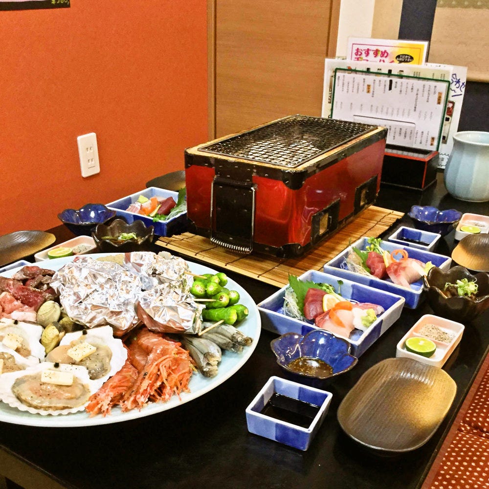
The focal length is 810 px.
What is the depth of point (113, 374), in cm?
95.6
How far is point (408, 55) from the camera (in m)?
1.588
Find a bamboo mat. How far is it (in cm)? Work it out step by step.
Position in the image: (283, 266)
Opposite edges: (158, 244), (402, 215)
Size in pixels = √((402 - 158)² + (244 - 215)²) = 246 px
Actual size ≈ 40.6 cm
Distance = focal length · actual size / size in pixels = 810 · 40.6 / 246 = 133.7 cm
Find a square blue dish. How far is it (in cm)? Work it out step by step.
Position in the image: (348, 293)
Opposite edges: (259, 309), (401, 309)
Size in pixels = 401 - 259 = 142 px
Actual size ≈ 19.5 cm
Distance = focal length · actual size / size in pixels = 810 · 19.5 / 142 = 111.2 cm
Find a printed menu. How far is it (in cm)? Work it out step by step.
Position in the image: (392, 105)
Opposite edges: (333, 87), (443, 120)
Size in pixels = √((443 - 333)² + (120 - 87)²) = 115 px
Actual size ≈ 23.3 cm
Distance = focal length · actual size / size in pixels = 810 · 23.3 / 115 = 164.1 cm
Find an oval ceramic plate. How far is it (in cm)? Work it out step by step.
Position in the image: (397, 405)
Opposite edges: (341, 426), (454, 381)
Size in pixels = √((454 - 341)² + (426 - 381)²) = 122 px
Actual size ≈ 14.5 cm
Distance = focal length · actual size / size in pixels = 810 · 14.5 / 122 = 96.3 cm
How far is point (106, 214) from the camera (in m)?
1.381
